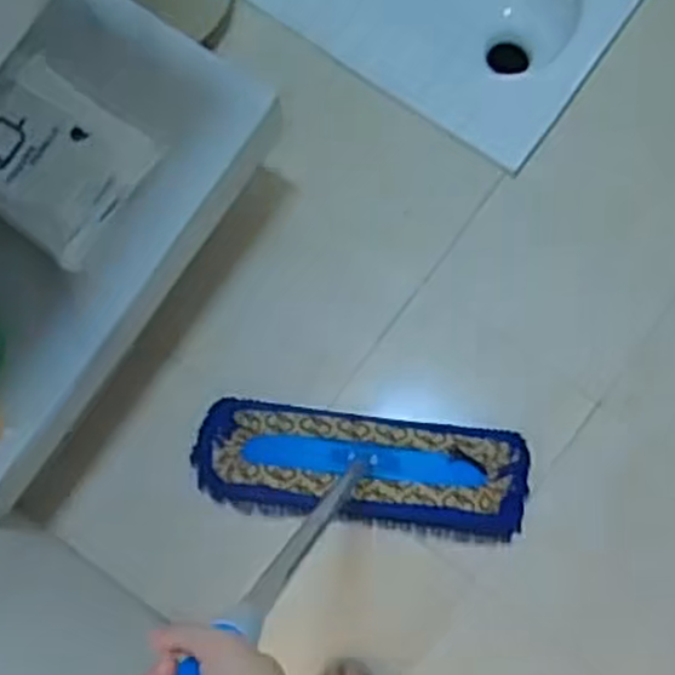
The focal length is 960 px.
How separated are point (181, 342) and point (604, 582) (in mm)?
695

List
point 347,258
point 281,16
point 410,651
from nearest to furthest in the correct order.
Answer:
point 410,651 → point 347,258 → point 281,16

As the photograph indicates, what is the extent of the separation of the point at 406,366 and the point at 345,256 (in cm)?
18.8

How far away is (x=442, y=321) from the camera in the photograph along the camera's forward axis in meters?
1.42

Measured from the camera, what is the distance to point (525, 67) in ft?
5.54

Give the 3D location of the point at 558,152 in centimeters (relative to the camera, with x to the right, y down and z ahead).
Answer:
(34.0, -28.0, 150.6)

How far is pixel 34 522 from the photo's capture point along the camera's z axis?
51.66 inches

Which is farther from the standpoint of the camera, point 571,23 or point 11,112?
point 571,23

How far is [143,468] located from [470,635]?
0.52m

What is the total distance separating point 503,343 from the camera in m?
1.40

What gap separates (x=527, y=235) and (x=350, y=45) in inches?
19.52

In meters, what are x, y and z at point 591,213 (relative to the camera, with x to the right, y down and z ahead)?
(0.375, -0.178, 1.429)

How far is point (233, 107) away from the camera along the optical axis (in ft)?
4.04

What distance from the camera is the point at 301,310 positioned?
56.17 inches

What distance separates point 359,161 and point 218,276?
0.27m

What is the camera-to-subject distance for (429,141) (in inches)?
58.42

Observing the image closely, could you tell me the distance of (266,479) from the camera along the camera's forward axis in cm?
136.1

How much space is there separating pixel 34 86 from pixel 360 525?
0.70 meters

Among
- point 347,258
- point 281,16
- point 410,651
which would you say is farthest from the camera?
point 281,16

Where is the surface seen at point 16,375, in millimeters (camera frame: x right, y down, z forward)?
(-382, 47, 1160)

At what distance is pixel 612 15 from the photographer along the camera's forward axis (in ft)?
5.31

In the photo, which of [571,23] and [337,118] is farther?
[571,23]

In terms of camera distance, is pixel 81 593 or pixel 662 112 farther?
pixel 662 112
